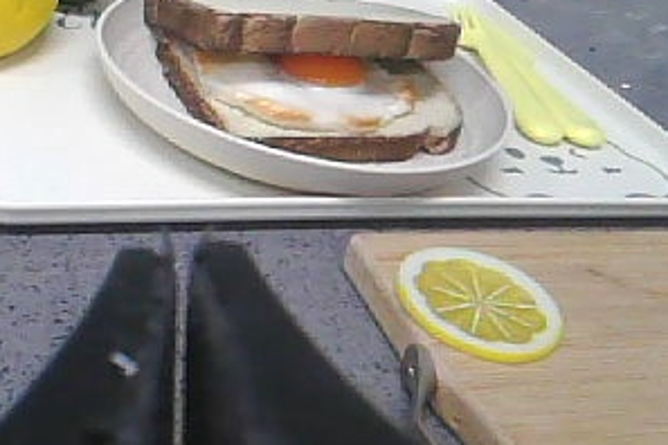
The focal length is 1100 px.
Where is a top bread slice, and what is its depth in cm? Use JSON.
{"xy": [217, 19], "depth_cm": 47.9}
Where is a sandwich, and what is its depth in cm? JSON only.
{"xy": [302, 75], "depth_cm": 50.4}
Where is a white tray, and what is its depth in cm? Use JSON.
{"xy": [28, 142], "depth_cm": 46.7}
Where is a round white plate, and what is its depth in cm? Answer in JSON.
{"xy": [122, 37], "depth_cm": 55.4}
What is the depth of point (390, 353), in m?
0.388
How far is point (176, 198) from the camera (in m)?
0.449
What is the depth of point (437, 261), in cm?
40.9
